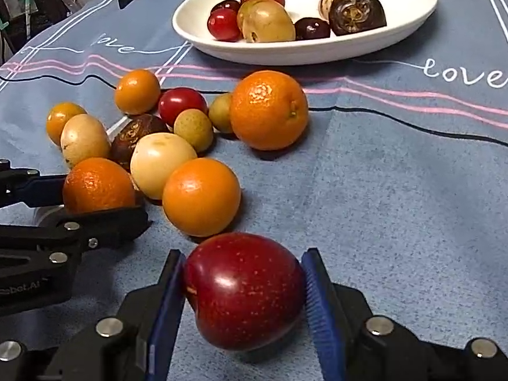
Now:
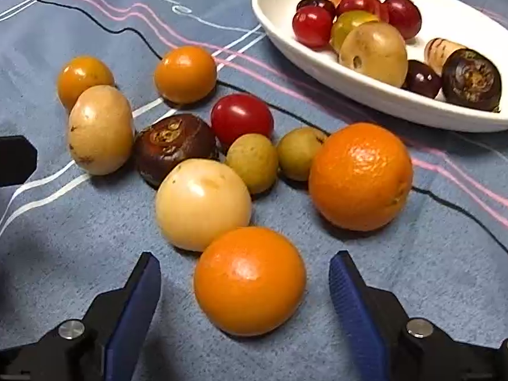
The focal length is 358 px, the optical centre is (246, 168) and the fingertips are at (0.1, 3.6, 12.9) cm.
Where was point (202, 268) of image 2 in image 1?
[165, 195]
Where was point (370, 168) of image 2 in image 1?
[261, 96]
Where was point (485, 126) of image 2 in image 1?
[375, 44]
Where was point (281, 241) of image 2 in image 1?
[211, 161]
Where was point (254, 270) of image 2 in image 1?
[198, 182]
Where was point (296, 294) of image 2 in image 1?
[233, 193]
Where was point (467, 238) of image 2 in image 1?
[372, 127]
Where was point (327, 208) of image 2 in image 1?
[249, 139]
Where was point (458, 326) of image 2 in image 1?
[377, 188]
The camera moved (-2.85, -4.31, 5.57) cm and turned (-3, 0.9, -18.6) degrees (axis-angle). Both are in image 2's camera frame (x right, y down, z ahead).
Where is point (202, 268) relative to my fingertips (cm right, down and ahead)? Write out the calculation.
Same point in image 1: (165, 195)
Lens distortion: small
Corrected for the turn = (165, 195) rotated by (3, -0.9, 18.6) degrees = (158, 148)
Disparity in y = 148 − 268 = -120 px
Pixels from centre = 148 − 168 = -20 px
Depth = (focal length × move down − pixels from centre × move ahead) ÷ disparity = (358 × (-4.31) − (-20) × 5.57) ÷ (-120) = (-1542.98 − (-111.4)) ÷ (-120) = -1431.58 ÷ (-120) = 11.9 cm
Right of the camera = (x − centre x) × depth ÷ focal length = (202 − 246) × 11.9 ÷ 358 = -1.5 cm
Down from the camera = (y − centre y) × depth ÷ focal length = (268 − 168) × 11.9 ÷ 358 = 3.3 cm
Offset = (right, down, depth) − fingertips = (-1.5, 3.3, 11.9) − (0.1, 3.6, 12.9) = (-1.6, -0.3, -1.0) cm
Between the fingers? yes
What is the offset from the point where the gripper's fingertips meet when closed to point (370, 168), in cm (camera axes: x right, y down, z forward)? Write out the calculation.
Same point in image 1: (261, 96)
Lens distortion: small
Corrected for the turn = (261, 96) rotated by (3, -0.9, 18.6) degrees = (281, 84)
Disparity in x = 281 − 370 = -89 px
Pixels from centre = 281 − 246 = 35 px
Depth = (focal length × move right − pixels from centre × move ahead) ÷ disparity = (358 × (-2.85) − 35 × 5.57) ÷ (-89) = (-1020.3 − 194.95) ÷ (-89) = -1215.25 ÷ (-89) = 13.7 cm
Right of the camera ≈ 4.9 cm
Down from the camera ≈ 0.0 cm
Offset = (right, down, depth) − fingertips = (4.9, 0.0, 13.7) − (0.1, 3.6, 12.9) = (4.8, -3.6, 0.8) cm
Between the fingers? no
